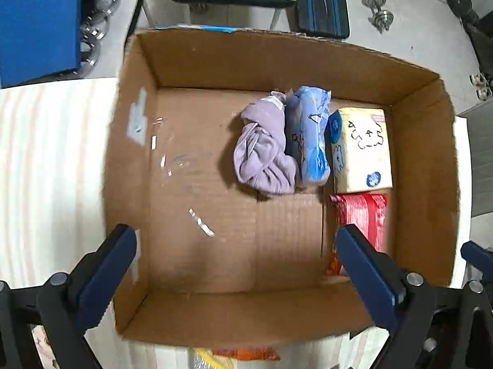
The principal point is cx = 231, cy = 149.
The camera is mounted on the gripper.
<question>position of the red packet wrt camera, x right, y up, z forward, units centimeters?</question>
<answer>(14.0, -7.5, 24.8)</answer>
